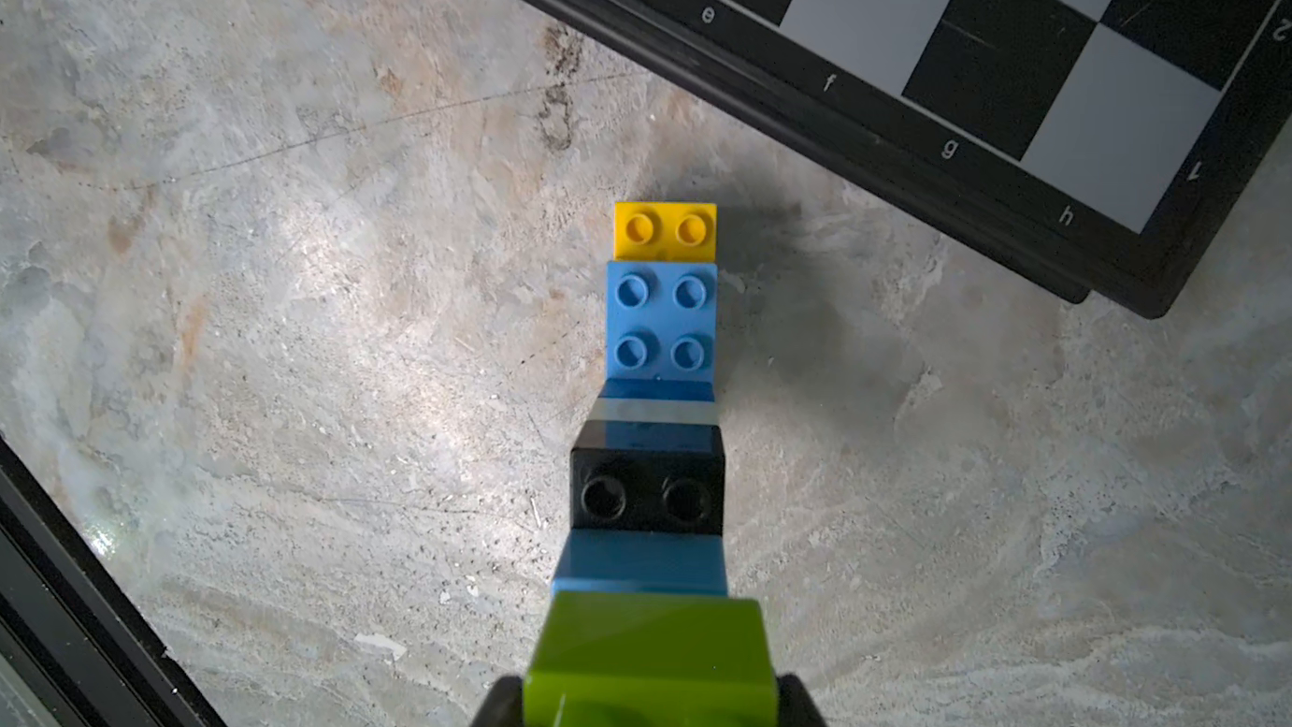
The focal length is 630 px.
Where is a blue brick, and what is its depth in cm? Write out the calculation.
Position in the image: (661, 295)
Endpoints: (607, 323), (715, 323)
Apparent size = 715 - 607 = 108 px
Actual size ≈ 2.9 cm
Depth = focal length × actual size / apparent size = 630 × 2.9 / 108 = 16.9 cm
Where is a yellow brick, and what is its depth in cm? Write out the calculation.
Position in the image: (661, 232)
Endpoints: (614, 230), (715, 233)
Apparent size = √((715 - 614)² + (233 - 230)²) = 101 px
Actual size ≈ 2.9 cm
Depth = focal length × actual size / apparent size = 630 × 2.9 / 101 = 18.1 cm
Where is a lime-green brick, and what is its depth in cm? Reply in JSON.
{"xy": [649, 696], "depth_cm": 8.1}
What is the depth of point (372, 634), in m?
0.275
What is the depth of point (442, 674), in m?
0.277
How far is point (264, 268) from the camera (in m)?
0.244
